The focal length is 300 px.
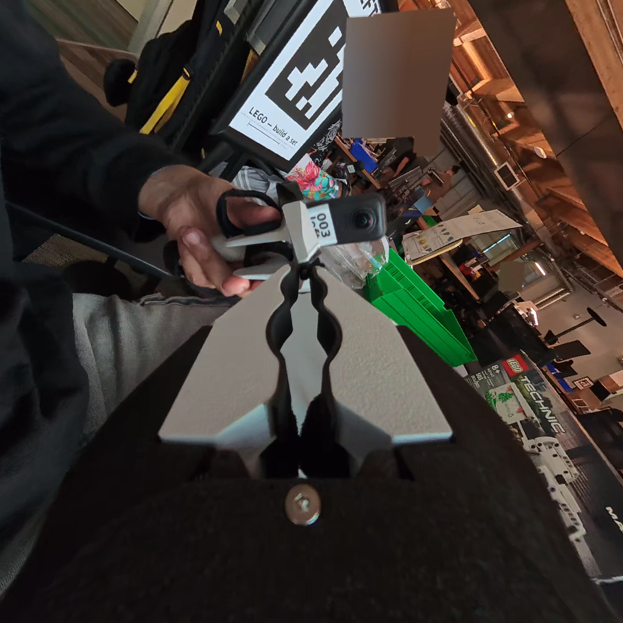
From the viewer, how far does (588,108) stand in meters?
3.306

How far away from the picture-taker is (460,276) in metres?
3.494

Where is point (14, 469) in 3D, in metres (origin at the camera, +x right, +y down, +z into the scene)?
(-0.181, 0.095, 0.182)

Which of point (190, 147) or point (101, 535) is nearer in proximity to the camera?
point (101, 535)

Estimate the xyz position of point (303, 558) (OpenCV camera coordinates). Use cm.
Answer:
(-0.1, 3.6, 4.5)

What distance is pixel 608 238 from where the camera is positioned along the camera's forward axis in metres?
4.467

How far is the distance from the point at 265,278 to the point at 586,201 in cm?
573.2

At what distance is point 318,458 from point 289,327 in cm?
23.1

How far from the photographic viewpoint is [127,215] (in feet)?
0.903

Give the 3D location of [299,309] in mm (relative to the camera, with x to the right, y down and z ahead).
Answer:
(-22, -5, 476)

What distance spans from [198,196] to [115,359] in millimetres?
191

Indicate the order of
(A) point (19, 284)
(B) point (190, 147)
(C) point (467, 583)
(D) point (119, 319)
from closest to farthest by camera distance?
(C) point (467, 583) → (A) point (19, 284) → (D) point (119, 319) → (B) point (190, 147)

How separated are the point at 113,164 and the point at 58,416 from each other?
8.55 inches

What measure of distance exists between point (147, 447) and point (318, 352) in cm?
38.1

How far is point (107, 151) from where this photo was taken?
0.262 m

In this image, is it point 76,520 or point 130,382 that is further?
point 130,382

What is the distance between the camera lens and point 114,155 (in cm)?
26.4

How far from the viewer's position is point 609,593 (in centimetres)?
46.6

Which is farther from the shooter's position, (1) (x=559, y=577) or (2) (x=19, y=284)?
(2) (x=19, y=284)

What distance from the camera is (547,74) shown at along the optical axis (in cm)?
314.5

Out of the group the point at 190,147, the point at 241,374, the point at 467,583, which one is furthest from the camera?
the point at 190,147

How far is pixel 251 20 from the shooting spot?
15.31 inches

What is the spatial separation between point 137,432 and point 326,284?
0.253 ft
